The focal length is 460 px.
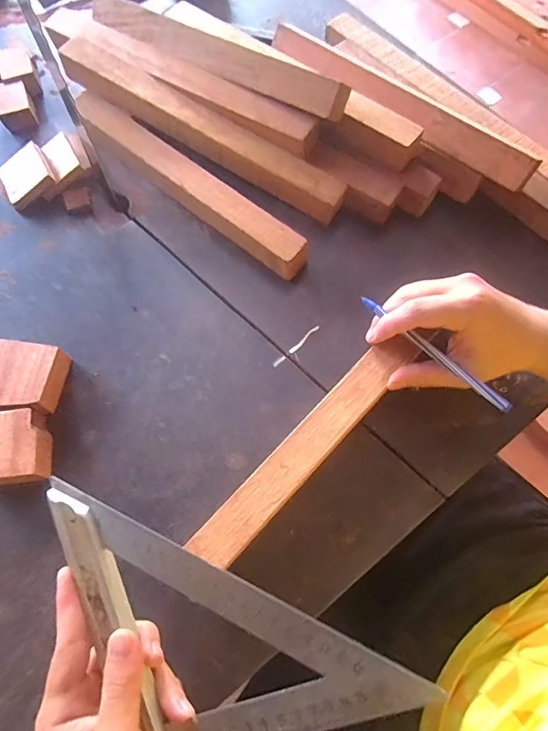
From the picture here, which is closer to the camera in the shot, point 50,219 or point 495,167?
point 495,167

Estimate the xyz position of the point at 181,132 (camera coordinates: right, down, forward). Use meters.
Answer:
(-0.096, -0.242, 0.477)

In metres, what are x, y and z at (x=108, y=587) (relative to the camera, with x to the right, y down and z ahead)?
(-0.107, 0.143, 0.295)

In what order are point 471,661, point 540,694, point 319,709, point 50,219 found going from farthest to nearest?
point 50,219 → point 471,661 → point 540,694 → point 319,709

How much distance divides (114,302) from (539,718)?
48.0 cm

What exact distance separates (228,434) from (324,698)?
20.0 centimetres

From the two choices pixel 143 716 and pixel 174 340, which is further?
pixel 174 340

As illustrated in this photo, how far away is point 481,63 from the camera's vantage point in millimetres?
1925

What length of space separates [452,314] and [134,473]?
0.28m

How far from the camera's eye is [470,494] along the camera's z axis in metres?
0.47

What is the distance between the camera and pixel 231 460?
15.33 inches

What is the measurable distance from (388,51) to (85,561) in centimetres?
60.2

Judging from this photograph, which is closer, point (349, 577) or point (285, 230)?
point (349, 577)

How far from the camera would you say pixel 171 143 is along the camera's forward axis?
0.49 meters

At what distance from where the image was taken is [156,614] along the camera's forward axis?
0.35 metres

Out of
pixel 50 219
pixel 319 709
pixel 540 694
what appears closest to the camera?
pixel 319 709

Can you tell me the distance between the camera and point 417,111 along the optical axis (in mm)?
466

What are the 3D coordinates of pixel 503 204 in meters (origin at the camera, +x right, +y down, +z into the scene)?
(0.236, -0.165, 0.472)

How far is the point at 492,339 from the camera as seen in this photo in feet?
1.16

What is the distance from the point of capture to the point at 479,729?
342mm

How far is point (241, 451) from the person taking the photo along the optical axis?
1.285ft

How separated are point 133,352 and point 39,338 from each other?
0.293ft

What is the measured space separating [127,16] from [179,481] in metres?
0.49
